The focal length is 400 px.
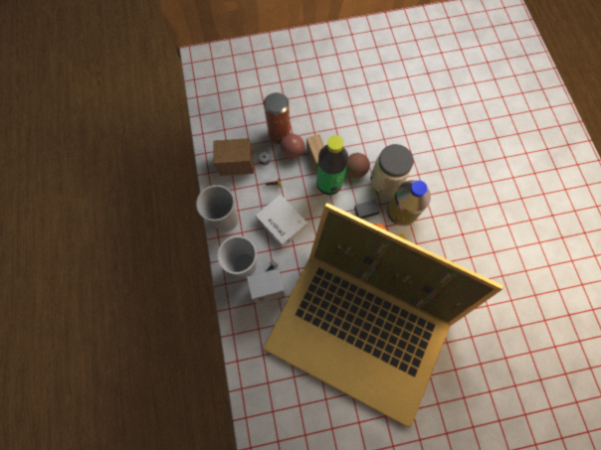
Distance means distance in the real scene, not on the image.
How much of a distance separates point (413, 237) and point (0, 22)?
219.8cm

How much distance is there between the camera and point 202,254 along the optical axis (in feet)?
5.07

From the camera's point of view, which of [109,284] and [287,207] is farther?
[109,284]

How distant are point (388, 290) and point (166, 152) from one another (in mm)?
1226

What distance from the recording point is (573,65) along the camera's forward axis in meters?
1.79

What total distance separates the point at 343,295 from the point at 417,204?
23.8 centimetres

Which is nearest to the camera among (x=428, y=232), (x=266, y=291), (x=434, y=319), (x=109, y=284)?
(x=266, y=291)

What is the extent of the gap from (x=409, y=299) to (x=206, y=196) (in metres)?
0.46

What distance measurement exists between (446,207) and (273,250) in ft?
1.31

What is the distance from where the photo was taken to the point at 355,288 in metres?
0.83

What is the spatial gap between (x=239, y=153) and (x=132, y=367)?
3.238ft

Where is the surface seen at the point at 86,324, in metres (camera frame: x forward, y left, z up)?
(1.471, 0.790, -0.366)

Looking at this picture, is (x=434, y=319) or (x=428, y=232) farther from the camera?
(x=428, y=232)

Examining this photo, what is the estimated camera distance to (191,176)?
164.3 centimetres

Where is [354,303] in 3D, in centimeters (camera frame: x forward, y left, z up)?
(81.8, -11.1, -16.1)

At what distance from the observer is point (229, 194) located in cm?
79.9

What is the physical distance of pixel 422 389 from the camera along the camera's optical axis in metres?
0.77

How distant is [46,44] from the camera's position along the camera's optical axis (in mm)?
1849

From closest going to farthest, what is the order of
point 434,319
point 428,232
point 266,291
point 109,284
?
1. point 266,291
2. point 434,319
3. point 428,232
4. point 109,284

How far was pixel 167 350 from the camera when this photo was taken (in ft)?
4.73

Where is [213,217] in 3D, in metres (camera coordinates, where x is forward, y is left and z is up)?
(0.869, 0.190, 0.017)

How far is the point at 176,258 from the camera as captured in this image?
5.055 ft

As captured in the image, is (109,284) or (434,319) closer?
(434,319)
